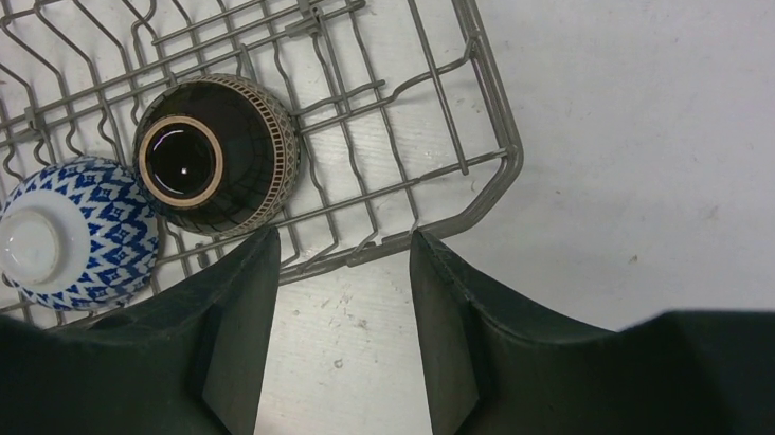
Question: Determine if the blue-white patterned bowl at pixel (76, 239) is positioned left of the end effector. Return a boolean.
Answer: true

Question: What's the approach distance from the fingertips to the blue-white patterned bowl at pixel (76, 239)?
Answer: 0.077 m ahead.

